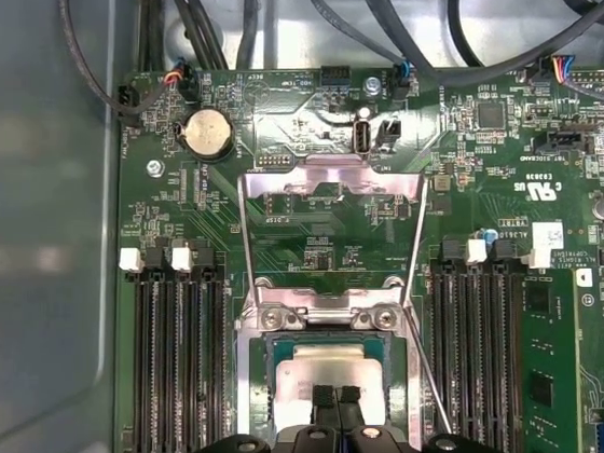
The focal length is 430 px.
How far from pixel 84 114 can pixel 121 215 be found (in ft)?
0.141

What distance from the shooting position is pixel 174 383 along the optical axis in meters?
0.177

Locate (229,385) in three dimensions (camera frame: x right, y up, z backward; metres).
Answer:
(-0.030, -0.066, -0.176)

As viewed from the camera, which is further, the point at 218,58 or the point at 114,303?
the point at 218,58

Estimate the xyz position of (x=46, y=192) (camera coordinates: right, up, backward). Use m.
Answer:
(-0.084, 0.011, -0.143)

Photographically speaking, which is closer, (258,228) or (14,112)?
(14,112)

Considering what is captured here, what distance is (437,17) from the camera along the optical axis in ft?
0.669

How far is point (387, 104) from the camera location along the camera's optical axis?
18.8 cm

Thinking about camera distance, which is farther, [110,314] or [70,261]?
[110,314]

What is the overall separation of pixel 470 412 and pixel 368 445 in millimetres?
88

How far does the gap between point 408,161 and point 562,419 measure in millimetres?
113

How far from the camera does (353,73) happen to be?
19.0 cm

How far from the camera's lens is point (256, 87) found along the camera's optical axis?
0.190 metres

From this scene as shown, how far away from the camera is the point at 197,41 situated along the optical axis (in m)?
0.203

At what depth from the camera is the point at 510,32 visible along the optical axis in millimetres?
202

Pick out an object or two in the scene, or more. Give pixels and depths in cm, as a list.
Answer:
- white sticker (547, 236): 17.9 cm
- green motherboard (489, 160): 18.3 cm

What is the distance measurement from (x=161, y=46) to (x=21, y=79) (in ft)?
0.296

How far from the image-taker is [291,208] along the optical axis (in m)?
0.184
